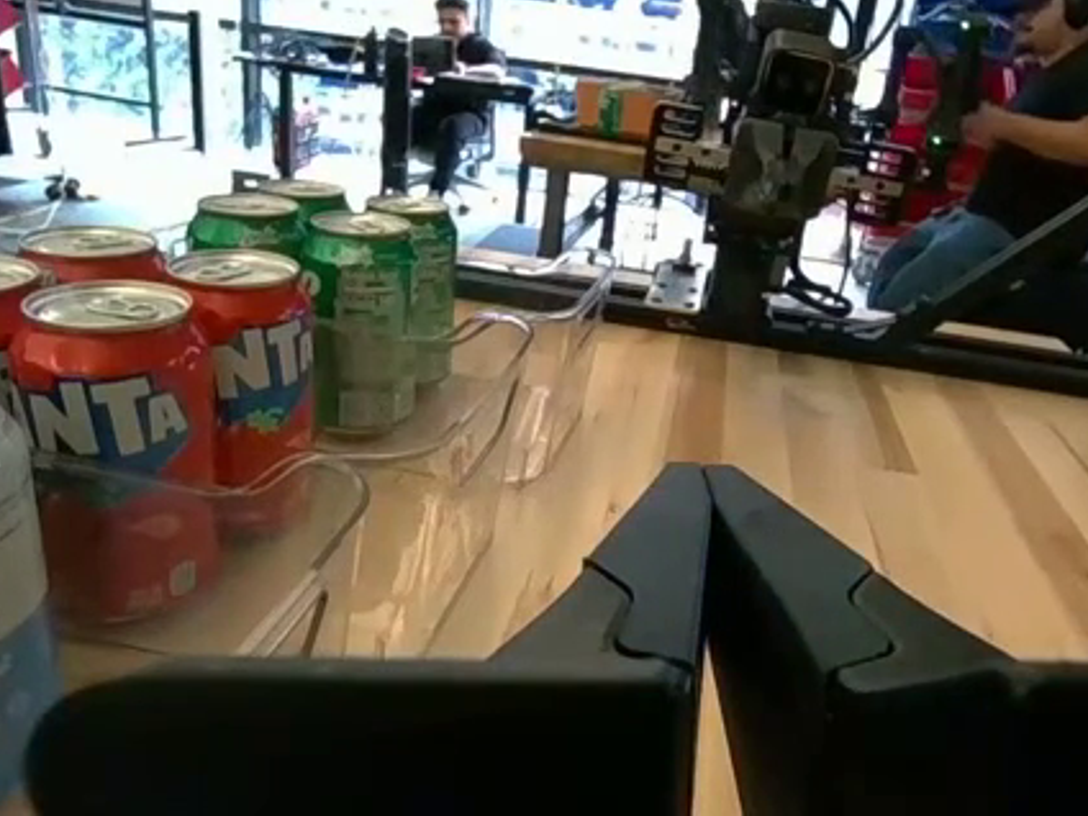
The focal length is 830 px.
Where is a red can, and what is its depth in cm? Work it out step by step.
Location: (109, 355)
Opposite edges: (96, 282), (157, 613)
Apparent size = √((157 - 96)² + (613 - 282)²) = 337 px
True size ≈ 12.4 cm
Distance from the camera = focal length × true size / apparent size = 830 × 12.4 / 337 = 30.5 cm
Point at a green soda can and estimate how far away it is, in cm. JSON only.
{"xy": [422, 211], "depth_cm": 49.1}
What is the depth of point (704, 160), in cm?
56.7
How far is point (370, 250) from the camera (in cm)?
45.3
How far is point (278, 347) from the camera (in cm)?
36.0
